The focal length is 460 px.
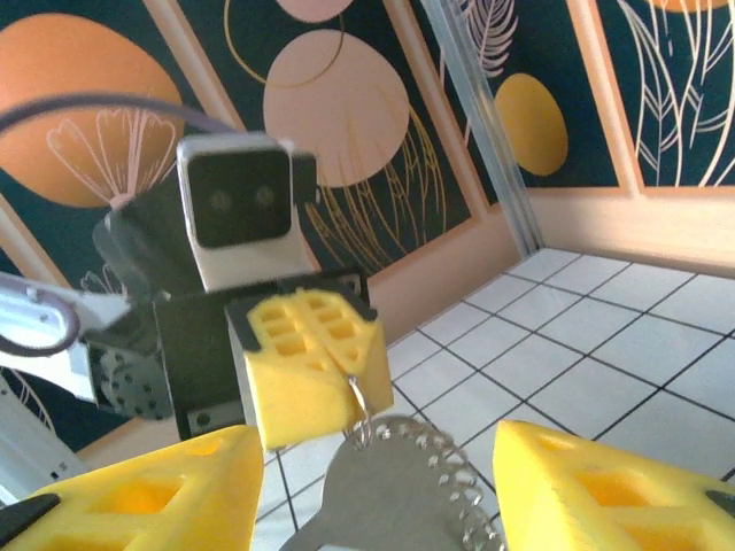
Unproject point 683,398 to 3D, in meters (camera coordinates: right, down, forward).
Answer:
(0.310, 0.116, 0.439)

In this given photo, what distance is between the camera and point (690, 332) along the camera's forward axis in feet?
1.676

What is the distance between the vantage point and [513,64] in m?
0.731

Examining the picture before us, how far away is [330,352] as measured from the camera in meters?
0.149

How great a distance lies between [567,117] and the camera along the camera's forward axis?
27.15 inches

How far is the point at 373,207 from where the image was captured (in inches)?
32.24

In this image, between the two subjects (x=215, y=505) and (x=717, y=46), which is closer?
(x=215, y=505)

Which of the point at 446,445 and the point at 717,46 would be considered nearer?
the point at 446,445

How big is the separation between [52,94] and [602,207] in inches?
32.93

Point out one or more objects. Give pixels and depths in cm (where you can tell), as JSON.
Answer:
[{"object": "flat silvery key", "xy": [396, 499], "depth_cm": 13.7}, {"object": "keyring", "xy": [363, 402]}]

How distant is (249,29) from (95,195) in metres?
0.347

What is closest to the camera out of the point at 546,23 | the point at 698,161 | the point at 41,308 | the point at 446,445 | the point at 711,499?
the point at 711,499

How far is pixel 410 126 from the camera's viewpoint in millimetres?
814

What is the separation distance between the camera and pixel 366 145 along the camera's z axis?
0.796m

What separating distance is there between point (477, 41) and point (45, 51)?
0.659 m

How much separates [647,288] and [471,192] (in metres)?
0.364

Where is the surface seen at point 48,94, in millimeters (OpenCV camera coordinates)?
(-447, -260, 630)

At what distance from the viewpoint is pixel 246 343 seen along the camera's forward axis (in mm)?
152
